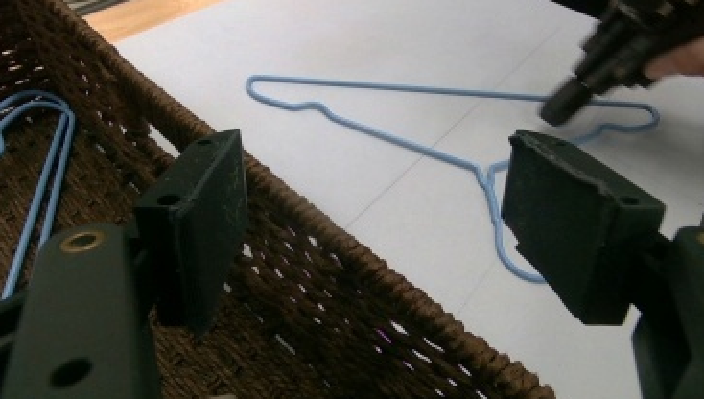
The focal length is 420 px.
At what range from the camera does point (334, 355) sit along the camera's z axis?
191 millimetres

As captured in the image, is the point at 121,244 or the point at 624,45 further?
the point at 624,45

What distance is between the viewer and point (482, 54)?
447 millimetres

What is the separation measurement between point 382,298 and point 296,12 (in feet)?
1.335

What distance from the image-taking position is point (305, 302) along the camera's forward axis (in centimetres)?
18.1

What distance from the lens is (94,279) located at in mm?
64

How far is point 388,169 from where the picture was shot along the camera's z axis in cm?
32.6

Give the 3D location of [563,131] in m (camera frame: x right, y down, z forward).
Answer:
(0.194, -0.063, 0.381)

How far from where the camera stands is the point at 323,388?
220 millimetres

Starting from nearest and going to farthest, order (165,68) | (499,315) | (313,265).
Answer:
(313,265) → (499,315) → (165,68)

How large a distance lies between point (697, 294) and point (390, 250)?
0.222m

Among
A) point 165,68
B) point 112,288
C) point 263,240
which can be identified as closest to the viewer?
point 112,288

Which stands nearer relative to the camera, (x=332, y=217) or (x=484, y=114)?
(x=332, y=217)

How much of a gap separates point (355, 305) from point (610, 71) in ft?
0.951

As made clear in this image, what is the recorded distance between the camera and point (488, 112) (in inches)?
15.19

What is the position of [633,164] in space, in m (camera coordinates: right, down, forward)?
(0.247, -0.031, 0.364)

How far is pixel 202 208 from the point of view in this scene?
0.083 metres

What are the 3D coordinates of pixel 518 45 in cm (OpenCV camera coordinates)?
(18.7, -17.3, 46.5)

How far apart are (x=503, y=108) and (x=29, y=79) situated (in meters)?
0.393

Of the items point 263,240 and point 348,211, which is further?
point 348,211

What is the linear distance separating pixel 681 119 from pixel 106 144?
1.696 ft

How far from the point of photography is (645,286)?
0.076 metres

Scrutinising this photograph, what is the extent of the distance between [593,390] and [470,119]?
0.230 meters
